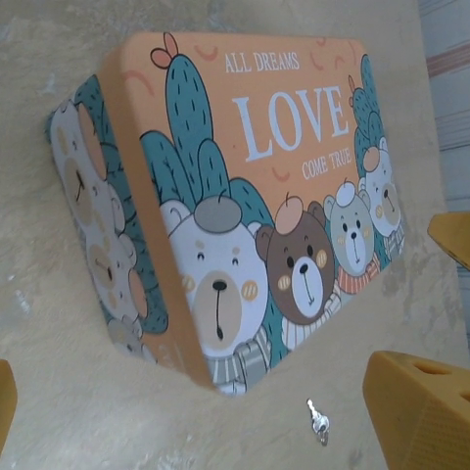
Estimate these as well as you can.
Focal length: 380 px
For a two-finger grasp, how wide is the box at x=264, y=166? Tell me briefly.
Answer: 5.0 inches or so.
Camera distance of the box at x=264, y=166? Tell me briefly.
Answer: That's 6.1 inches.
Find the depth of the tiny silvery key at x=318, y=422. Tell me briefly.
Answer: Looks like 11.5 inches.
Can you estimate how far the box at x=264, y=166 is from the tiny silvery key at x=318, y=422? Tell me briefly.
Answer: 9.1 inches or so.
